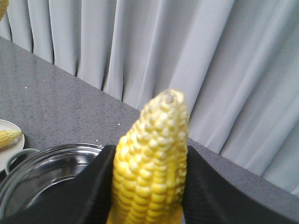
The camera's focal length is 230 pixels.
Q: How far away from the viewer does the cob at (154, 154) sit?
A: 9.2 centimeters.
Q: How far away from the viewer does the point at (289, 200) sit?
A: 61.2 centimeters.
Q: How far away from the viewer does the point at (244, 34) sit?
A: 54.3 centimeters.
